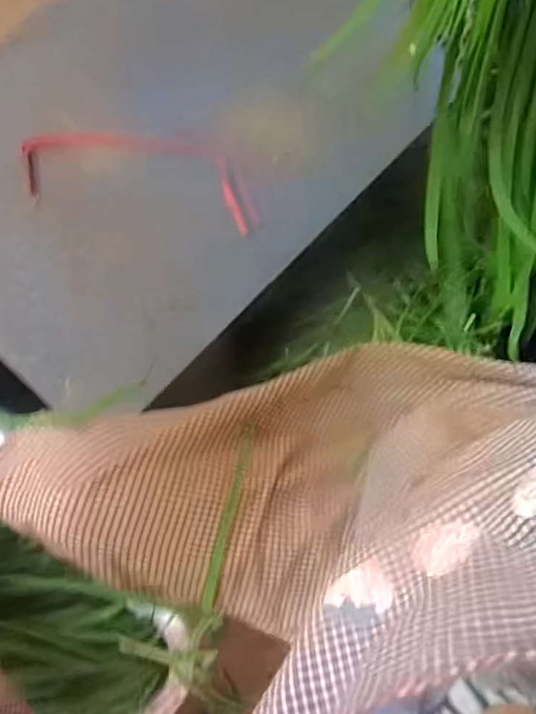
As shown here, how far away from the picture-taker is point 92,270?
2.050 ft

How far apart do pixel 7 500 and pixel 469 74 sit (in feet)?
1.504

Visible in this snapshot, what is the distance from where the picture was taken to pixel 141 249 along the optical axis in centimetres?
62.9

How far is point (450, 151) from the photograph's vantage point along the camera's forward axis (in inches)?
15.86

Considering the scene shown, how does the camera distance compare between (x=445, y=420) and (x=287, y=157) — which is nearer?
(x=445, y=420)

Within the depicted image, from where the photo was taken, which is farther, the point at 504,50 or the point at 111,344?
the point at 111,344

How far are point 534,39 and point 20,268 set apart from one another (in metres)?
0.513

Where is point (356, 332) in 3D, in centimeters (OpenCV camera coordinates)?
(12.6, -3.3, 79.7)

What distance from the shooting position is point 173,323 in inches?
24.54

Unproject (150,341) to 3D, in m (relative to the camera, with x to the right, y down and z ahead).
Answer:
(-0.128, -0.016, 0.623)

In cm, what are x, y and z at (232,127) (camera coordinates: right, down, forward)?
(-3.8, -24.8, 63.3)

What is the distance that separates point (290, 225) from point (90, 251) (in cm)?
22.0

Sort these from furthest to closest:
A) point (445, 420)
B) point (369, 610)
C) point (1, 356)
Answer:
point (1, 356) > point (445, 420) > point (369, 610)

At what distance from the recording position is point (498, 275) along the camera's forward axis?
454mm

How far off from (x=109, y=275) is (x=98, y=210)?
0.234 ft

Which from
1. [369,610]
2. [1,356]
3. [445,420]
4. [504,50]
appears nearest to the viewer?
[369,610]

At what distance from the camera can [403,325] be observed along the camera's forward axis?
2.626 ft

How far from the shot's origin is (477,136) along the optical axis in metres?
0.387

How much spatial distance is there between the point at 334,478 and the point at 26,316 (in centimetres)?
36.8

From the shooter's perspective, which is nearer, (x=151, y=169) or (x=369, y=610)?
(x=369, y=610)

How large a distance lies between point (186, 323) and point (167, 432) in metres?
0.153

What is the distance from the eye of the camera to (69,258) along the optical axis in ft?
2.046

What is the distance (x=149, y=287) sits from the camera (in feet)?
2.049
